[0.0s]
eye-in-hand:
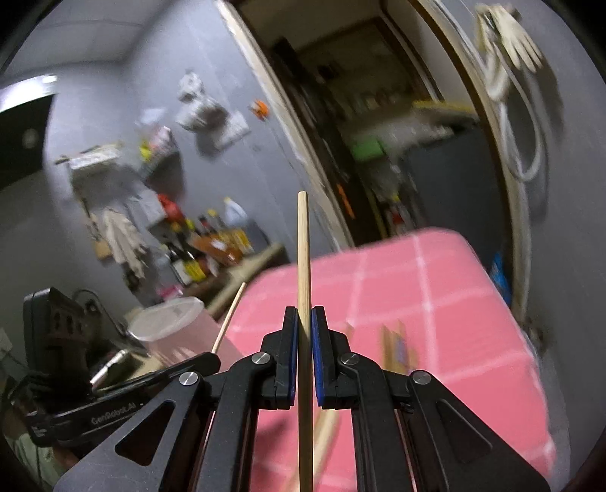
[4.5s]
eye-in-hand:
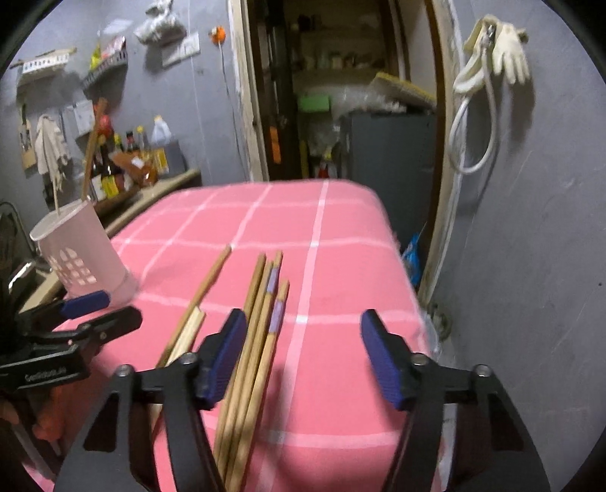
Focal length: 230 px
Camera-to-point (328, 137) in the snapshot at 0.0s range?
Around 1.394 m

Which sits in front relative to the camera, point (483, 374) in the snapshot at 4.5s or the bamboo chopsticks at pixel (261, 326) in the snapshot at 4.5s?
Point (483, 374) in the snapshot at 4.5s

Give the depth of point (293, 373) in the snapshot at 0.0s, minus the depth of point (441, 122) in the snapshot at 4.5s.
-0.572 m

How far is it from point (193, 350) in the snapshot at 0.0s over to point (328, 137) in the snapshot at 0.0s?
Around 1.486 m

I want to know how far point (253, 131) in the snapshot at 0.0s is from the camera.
Around 0.781 m

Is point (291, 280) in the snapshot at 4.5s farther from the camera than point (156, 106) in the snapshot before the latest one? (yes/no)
No

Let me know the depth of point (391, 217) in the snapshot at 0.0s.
Around 1.733 m

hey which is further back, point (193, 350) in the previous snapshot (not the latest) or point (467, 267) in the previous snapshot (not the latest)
Point (467, 267) in the previous snapshot (not the latest)

